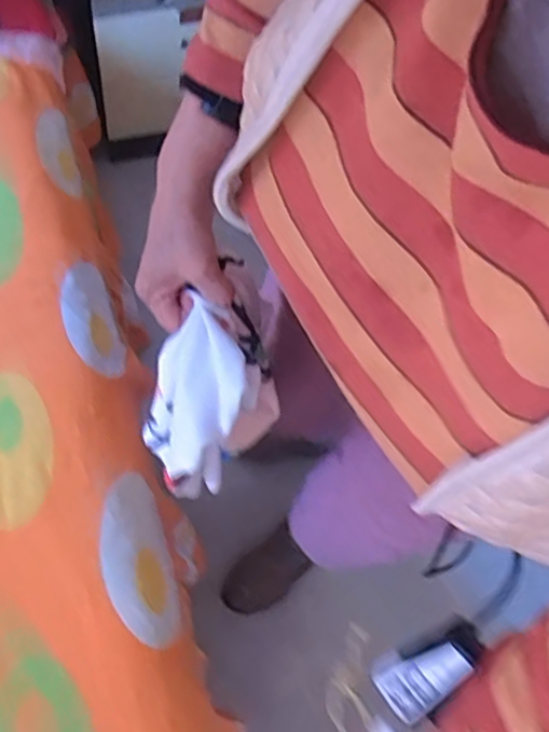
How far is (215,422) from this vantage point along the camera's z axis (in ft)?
1.723

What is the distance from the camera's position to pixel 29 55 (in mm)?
1218

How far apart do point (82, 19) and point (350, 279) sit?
127.9 centimetres

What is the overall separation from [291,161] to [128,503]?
2.040 feet

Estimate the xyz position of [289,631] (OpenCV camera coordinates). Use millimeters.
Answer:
(23, 464, 1229)

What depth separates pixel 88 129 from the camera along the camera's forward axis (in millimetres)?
1520

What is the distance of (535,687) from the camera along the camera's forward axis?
392 millimetres

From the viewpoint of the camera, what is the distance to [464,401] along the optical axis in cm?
28.1

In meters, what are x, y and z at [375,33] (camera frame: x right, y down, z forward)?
(0.039, -0.126, 0.245)

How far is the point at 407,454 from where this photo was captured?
33.7 centimetres

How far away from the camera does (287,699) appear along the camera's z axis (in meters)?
1.190

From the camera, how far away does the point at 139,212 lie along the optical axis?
1737mm

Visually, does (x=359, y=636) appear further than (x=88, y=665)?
Yes

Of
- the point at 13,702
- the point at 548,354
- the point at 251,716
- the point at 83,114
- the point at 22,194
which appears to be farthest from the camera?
the point at 83,114

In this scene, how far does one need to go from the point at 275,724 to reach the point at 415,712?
0.822 metres

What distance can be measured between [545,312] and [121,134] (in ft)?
5.251

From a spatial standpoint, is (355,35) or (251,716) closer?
(355,35)

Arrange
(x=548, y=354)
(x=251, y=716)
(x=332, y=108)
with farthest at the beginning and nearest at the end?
(x=251, y=716) > (x=332, y=108) > (x=548, y=354)

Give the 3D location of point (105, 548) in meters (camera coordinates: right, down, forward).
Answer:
(-0.201, 0.213, 0.795)

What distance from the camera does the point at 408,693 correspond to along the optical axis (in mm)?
447

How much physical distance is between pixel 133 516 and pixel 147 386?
0.636ft

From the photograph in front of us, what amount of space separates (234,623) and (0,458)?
0.573 metres

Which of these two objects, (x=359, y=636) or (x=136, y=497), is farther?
(x=359, y=636)
